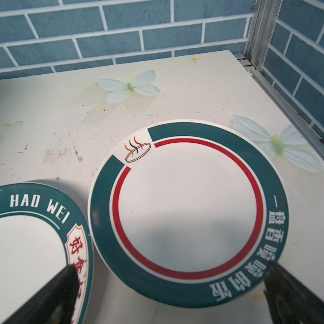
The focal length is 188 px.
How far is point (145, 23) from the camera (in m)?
0.353
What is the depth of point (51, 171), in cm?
21.9
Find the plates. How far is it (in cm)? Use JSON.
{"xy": [185, 221], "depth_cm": 17.8}
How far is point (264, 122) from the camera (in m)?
0.256
